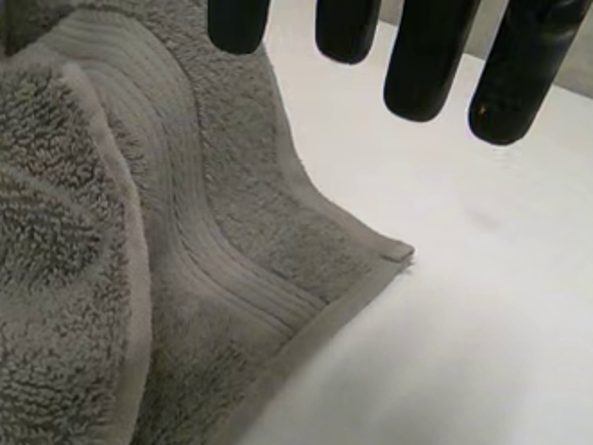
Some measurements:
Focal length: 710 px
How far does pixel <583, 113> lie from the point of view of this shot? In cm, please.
Approximately 59.2 cm.

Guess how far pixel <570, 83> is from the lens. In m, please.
The depth is 0.653 m.

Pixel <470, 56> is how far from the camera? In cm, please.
67.7 cm.

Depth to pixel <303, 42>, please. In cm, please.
It's roughly 57.0 cm from the lens.

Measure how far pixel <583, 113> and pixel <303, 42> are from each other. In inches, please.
9.1 in or so.

